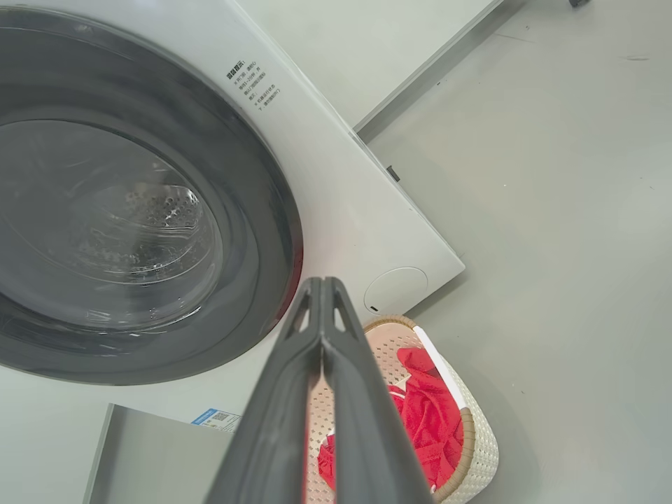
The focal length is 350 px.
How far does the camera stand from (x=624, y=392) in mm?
367

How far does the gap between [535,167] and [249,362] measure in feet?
2.014

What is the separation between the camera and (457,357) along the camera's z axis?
0.529m

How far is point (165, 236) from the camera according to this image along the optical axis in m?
0.480

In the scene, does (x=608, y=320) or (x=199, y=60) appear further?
(x=608, y=320)

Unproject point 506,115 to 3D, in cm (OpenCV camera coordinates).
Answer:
(36.6, -29.3, 76.3)

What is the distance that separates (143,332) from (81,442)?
0.758 m

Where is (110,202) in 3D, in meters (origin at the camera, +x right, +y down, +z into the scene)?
(-0.285, -0.062, 0.440)

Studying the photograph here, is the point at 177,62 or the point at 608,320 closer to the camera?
the point at 177,62

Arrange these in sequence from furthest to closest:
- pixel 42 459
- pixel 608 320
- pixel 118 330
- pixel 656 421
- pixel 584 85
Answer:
pixel 42 459, pixel 584 85, pixel 118 330, pixel 608 320, pixel 656 421

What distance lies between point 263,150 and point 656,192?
519 mm

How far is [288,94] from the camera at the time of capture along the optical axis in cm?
37.5

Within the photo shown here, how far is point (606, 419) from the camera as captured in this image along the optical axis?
364mm

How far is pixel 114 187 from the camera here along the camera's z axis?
427 millimetres

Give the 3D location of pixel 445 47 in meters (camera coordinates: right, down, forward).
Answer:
(0.289, -0.540, 0.950)

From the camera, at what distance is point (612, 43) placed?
0.666 metres

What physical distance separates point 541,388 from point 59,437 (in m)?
1.196

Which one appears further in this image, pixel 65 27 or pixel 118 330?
pixel 118 330

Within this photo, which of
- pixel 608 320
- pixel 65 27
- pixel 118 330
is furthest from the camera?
pixel 118 330

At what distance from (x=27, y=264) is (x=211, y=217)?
258mm

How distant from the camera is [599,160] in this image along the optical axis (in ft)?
1.804

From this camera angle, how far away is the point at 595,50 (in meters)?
0.684

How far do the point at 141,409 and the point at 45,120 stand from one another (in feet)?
1.689
